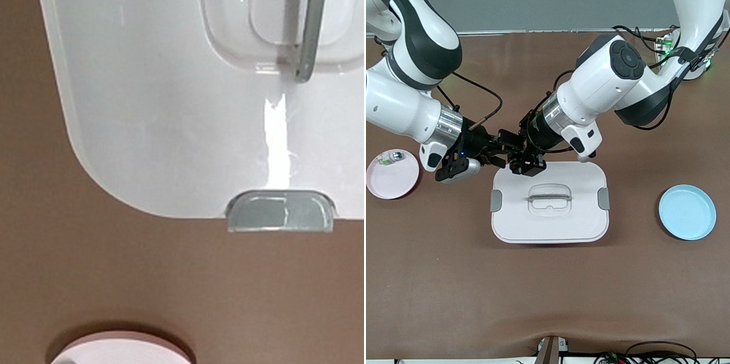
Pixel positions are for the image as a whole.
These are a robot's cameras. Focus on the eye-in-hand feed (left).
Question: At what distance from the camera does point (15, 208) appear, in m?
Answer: roughly 0.551 m

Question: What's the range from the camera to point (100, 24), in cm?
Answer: roughly 28.3 cm

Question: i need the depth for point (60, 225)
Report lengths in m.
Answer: roughly 0.561 m

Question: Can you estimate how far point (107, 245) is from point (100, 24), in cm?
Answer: roughly 32.5 cm

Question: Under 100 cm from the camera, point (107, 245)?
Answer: yep

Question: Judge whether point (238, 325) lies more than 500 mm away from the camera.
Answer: yep

